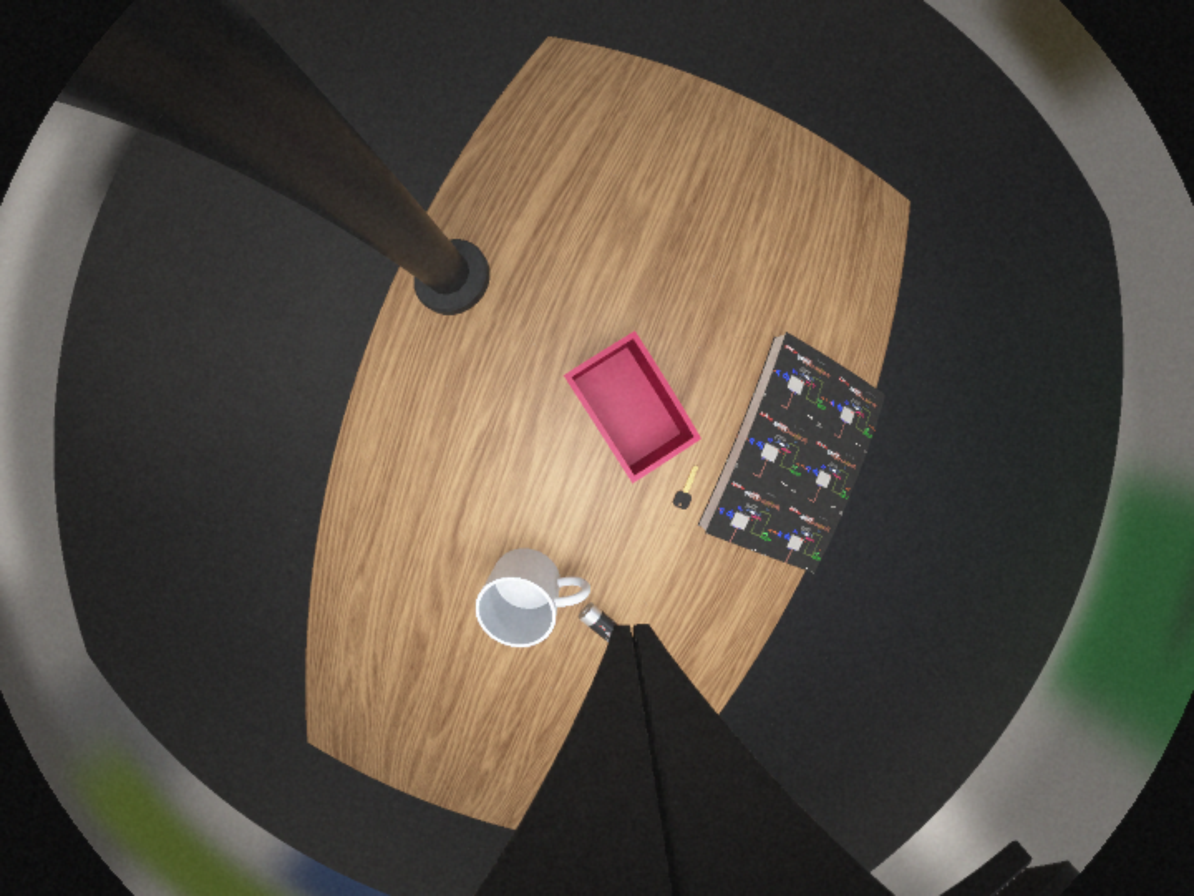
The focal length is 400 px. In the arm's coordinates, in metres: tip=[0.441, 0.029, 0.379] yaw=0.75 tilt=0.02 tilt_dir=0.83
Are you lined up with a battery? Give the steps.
Battery: pixel (597, 621)
Spot straight below the gripper: (595, 462)
Error right in the image ~ 0.006 m
Error up in the image ~ -0.184 m
Image right, in the arm's axes = (cos(yaw), sin(yaw)) = (cos(0.75), sin(0.75)) = (0.732, 0.682)
Image up, in the arm's axes = (-sin(yaw), cos(yaw)) = (-0.682, 0.732)
Move = error right * image right + error up * image up = 0.006 * (0.732, 0.682) + (-0.184) * (-0.682, 0.732) = (0.130, -0.131) m
Goal = tip + move = (0.441, 0.029) + (0.130, -0.131) = (0.571, -0.102) m
Distance to move = sqrt(0.130**2 + (-0.131)**2) = 0.185 m
Lined up (within 0.02 m)? 0.185 >= 0.02, so no
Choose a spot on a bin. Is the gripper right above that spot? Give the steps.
Bin: pixel (632, 407)
Spot straight below the gripper: (595, 462)
Error right in the image ~ 0.040 m
Error up in the image ~ 0.063 m
Image right, in the arm's axes = (cos(yaw), sin(yaw)) = (cos(0.75), sin(0.75)) = (0.732, 0.682)
Image up, in the arm's axes = (-sin(yaw), cos(yaw)) = (-0.682, 0.732)
Move = error right * image right + error up * image up = 0.040 * (0.732, 0.682) + 0.063 * (-0.682, 0.732) = (-0.014, 0.073) m
Goal = tip + move = (0.441, 0.029) + (-0.014, 0.073) = (0.427, 0.102) m
Distance to move = sqrt((-0.014)**2 + 0.073**2) = 0.074 m
Lined up (within 0.02 m)? 0.074 >= 0.02, so no
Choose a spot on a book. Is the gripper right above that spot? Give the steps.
Book: pixel (795, 457)
Spot straight below the gripper: (595, 462)
Error right in the image ~ 0.227 m
Error up in the image ~ 0.014 m
Image right, in the arm's axes = (cos(yaw), sin(yaw)) = (cos(0.75), sin(0.75)) = (0.732, 0.682)
Image up, in the arm's axes = (-sin(yaw), cos(yaw)) = (-0.682, 0.732)
Move = error right * image right + error up * image up = 0.227 * (0.732, 0.682) + 0.014 * (-0.682, 0.732) = (0.157, 0.165) m
Goal = tip + move = (0.441, 0.029) + (0.157, 0.165) = (0.598, 0.194) m
Distance to move = sqrt(0.157**2 + 0.165**2) = 0.228 m
Lined up (within 0.02 m)? 0.228 >= 0.02, so no
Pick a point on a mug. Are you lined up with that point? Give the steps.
Mug: pixel (521, 603)
Spot straight below the gripper: (595, 462)
Error right in the image ~ -0.087 m
Error up in the image ~ -0.174 m
Image right, in the arm's axes = (cos(yaw), sin(yaw)) = (cos(0.75), sin(0.75)) = (0.732, 0.682)
Image up, in the arm's axes = (-sin(yaw), cos(yaw)) = (-0.682, 0.732)
Move = error right * image right + error up * image up = -0.087 * (0.732, 0.682) + (-0.174) * (-0.682, 0.732) = (0.055, -0.187) m
Goal = tip + move = (0.441, 0.029) + (0.055, -0.187) = (0.496, -0.158) m
Distance to move = sqrt(0.055**2 + (-0.187)**2) = 0.195 m
Lined up (within 0.02 m)? 0.195 >= 0.02, so no
